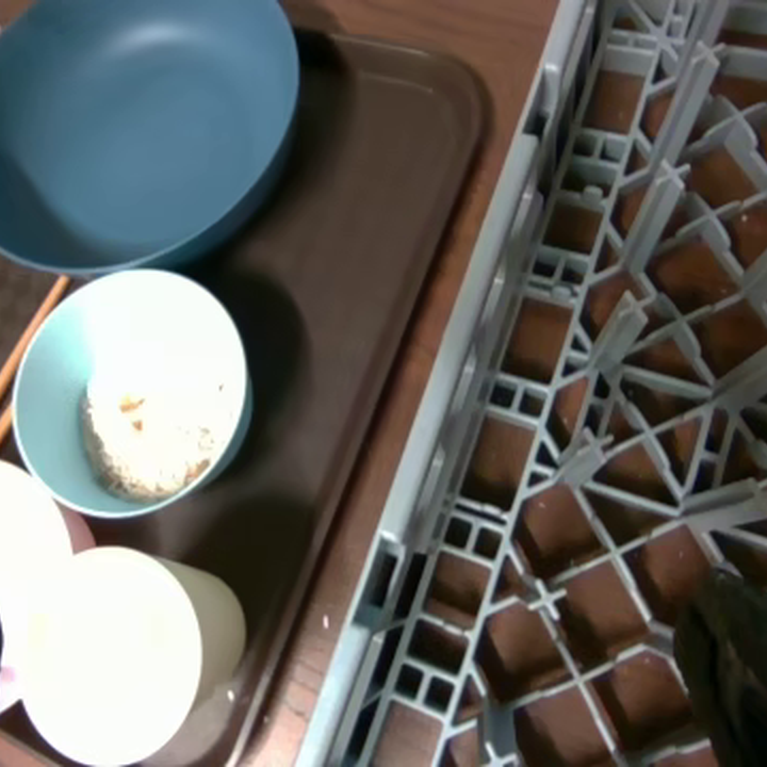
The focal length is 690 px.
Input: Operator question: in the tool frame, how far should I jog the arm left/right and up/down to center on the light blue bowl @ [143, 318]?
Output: Left 96 millimetres / down 47 millimetres
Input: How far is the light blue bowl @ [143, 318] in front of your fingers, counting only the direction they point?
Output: 263 millimetres
